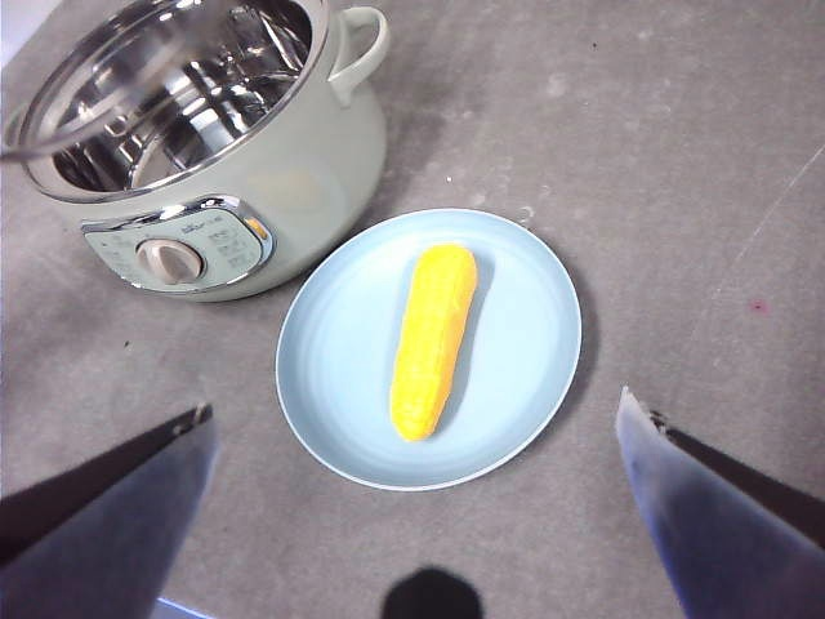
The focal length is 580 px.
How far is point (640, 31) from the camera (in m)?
0.49
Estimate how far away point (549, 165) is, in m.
0.44
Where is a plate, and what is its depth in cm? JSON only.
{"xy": [522, 277], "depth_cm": 38.8}
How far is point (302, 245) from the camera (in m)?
0.41
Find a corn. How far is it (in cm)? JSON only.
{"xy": [435, 341], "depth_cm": 34.7}
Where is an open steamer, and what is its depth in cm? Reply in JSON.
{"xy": [302, 167], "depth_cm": 37.2}
